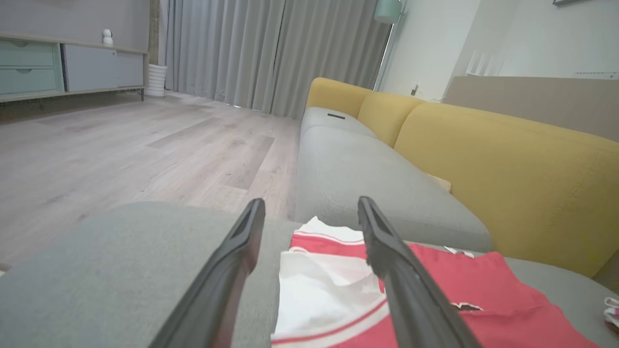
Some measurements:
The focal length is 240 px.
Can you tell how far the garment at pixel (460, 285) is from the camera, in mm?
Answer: 356 mm.
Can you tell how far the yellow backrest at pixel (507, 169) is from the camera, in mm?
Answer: 750 mm.
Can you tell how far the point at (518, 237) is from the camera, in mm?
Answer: 670 mm.
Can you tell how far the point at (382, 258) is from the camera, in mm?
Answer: 78 mm.
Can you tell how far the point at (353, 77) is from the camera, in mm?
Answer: 3490 mm.
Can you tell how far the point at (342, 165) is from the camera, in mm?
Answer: 861 mm.
